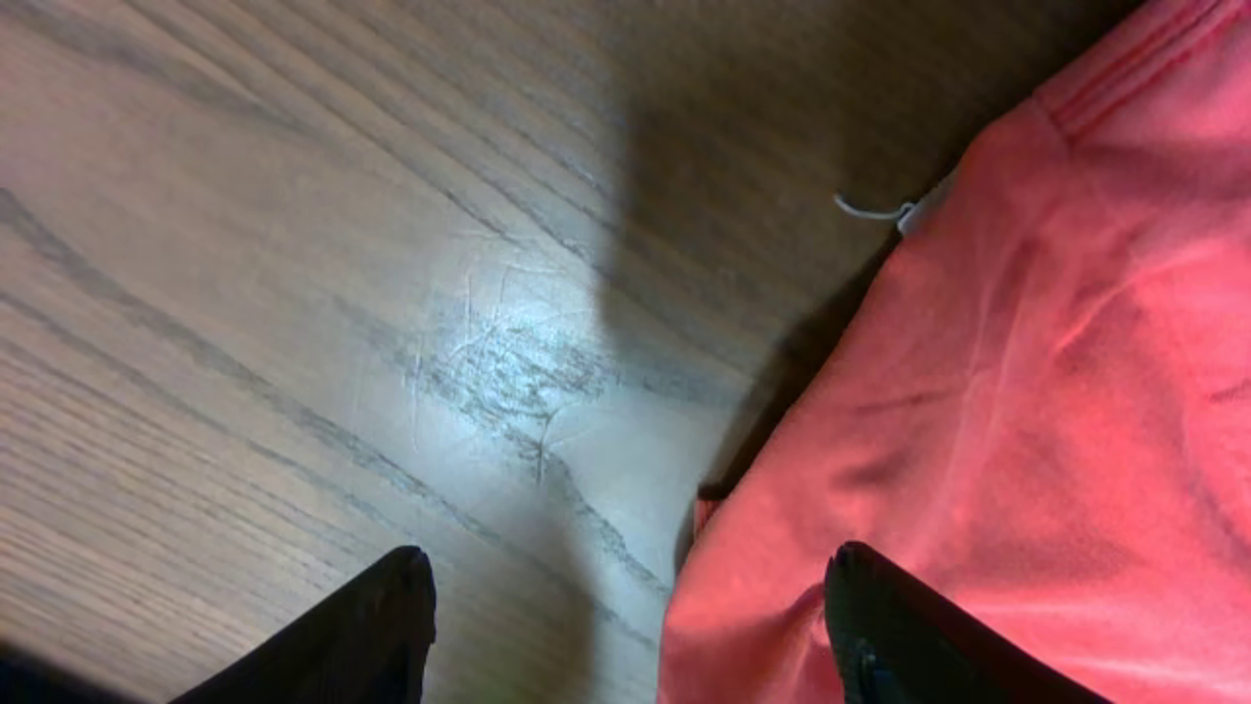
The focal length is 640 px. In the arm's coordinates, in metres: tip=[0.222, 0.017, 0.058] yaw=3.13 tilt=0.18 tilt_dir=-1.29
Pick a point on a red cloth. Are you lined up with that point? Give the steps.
Red cloth: pixel (1009, 440)
Where the gripper would land: (640, 405)
Error right in the image ≈ 0.091 m
Error up in the image ≈ -0.005 m
Image right, in the arm's axes = (cos(yaw), sin(yaw)) = (cos(3.13), sin(3.13)) = (-1.000, 0.012)
Image up, in the arm's axes = (-sin(yaw), cos(yaw)) = (-0.012, -1.000)
Move = error right × image right + error up × image up = 0.091 × (-1.000, 0.012) + (-0.005) × (-0.012, -1.000) = (-0.091, 0.006) m
New position = tip + move = (0.222, 0.017) + (-0.091, 0.006) = (0.131, 0.023) m
Length of the move = √((-0.091)² + 0.006²) = 0.091 m
Lined up (within 0.02 m)? 0.091 ≥ 0.02, so no
